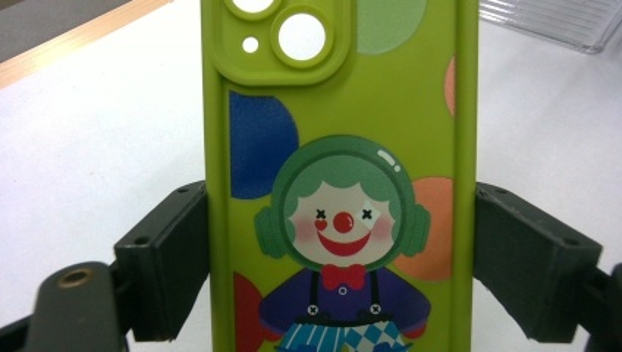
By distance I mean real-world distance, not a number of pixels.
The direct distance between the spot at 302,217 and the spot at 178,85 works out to 9.2 inches.
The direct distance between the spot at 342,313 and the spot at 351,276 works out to 0.4 inches.
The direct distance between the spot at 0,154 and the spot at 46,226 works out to 3.6 inches.
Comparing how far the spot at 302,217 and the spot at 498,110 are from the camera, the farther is the spot at 498,110.
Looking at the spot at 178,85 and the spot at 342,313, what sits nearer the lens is the spot at 342,313.
